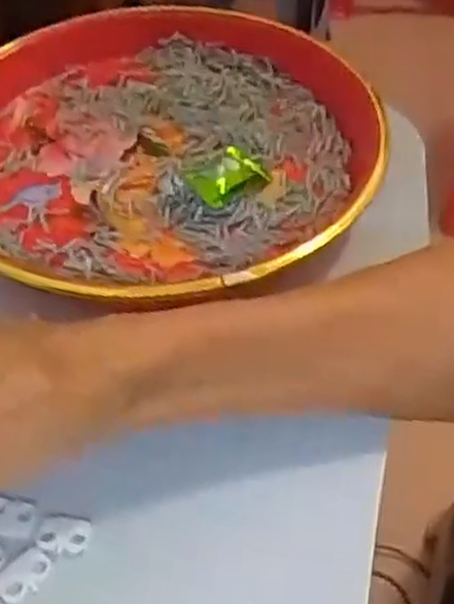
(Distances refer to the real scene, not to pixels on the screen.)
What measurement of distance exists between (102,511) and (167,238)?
0.437 feet

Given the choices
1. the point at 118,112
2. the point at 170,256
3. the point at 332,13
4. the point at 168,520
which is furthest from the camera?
the point at 332,13

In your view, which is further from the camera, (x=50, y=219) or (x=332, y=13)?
(x=332, y=13)

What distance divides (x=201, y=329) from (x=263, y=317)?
22mm

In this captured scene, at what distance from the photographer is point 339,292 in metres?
0.283

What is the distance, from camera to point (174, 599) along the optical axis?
0.275 m

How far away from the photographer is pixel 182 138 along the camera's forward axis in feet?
1.372

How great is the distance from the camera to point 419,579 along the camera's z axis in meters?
1.051

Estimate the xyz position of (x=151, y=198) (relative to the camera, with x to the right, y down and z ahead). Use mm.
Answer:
(-36, -50, 383)

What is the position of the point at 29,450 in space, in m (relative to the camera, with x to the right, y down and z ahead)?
(-0.056, 0.042, 0.231)

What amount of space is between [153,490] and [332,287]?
95 mm

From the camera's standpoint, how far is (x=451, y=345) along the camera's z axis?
289 mm

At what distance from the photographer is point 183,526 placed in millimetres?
287

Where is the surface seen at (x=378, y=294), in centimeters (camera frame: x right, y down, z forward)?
(5.3, -0.3, 28.8)

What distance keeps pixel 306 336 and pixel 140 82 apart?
235 millimetres

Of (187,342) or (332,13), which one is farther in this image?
(332,13)

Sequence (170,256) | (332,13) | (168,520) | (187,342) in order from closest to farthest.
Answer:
(187,342), (168,520), (170,256), (332,13)

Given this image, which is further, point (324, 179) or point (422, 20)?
point (422, 20)

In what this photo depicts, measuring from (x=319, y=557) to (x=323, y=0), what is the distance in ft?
6.676

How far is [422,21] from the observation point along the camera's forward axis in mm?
2265

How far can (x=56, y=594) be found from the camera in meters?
0.267

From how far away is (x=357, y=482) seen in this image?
0.975 feet

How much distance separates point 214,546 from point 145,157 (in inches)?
8.09
